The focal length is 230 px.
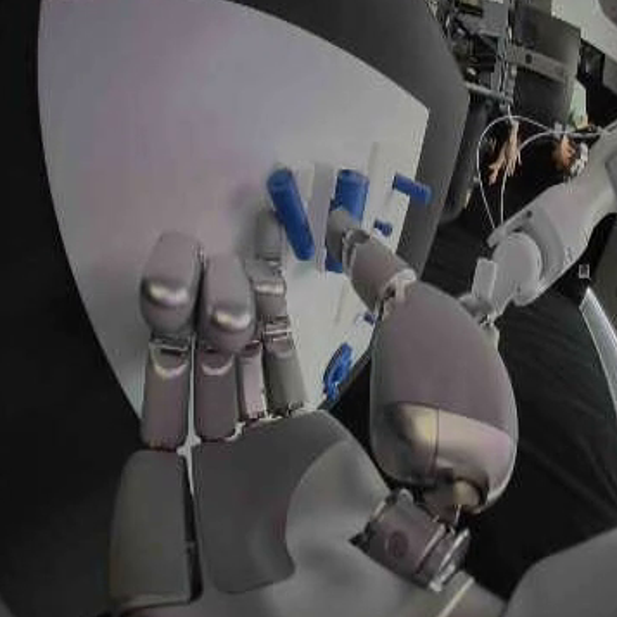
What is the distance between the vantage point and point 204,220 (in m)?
0.11

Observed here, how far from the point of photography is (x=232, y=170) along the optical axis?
10.5cm

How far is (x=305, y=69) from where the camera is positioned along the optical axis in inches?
4.08

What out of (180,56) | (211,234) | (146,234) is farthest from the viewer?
(211,234)

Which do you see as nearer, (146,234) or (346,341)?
(146,234)

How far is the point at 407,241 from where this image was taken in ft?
1.32

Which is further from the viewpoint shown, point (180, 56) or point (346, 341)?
point (346, 341)

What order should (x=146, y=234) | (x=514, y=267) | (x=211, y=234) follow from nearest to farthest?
(x=146, y=234)
(x=211, y=234)
(x=514, y=267)

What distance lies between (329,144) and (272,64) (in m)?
0.06

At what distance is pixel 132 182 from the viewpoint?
2.85 inches

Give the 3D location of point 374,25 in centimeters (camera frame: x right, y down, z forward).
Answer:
(5.3, -17.6, 12.1)

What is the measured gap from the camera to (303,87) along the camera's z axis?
109 mm

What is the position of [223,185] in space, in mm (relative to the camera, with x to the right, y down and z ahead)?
(-43, -49, 105)

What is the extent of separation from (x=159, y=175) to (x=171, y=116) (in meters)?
0.02

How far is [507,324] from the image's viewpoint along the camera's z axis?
4.307ft

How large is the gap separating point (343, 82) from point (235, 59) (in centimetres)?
8.2

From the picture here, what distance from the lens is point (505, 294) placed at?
0.27 metres

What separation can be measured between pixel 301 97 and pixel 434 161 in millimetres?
371

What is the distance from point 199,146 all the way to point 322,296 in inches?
6.46

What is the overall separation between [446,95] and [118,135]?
0.46 meters

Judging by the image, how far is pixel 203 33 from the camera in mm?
62

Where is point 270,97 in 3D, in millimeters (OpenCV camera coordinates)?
(-20, -87, 99)

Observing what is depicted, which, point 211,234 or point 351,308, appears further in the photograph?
point 351,308
